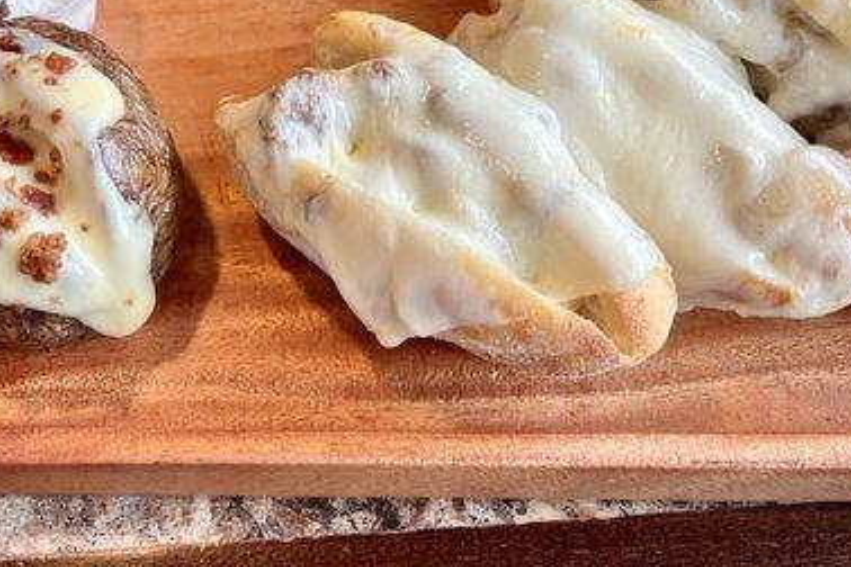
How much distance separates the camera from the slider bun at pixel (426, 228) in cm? 43.5
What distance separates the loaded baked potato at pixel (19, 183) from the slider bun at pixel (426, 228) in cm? 10.2
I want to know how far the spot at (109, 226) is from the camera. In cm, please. 44.1
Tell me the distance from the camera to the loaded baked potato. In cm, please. 44.3
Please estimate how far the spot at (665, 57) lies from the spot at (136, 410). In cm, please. 16.3
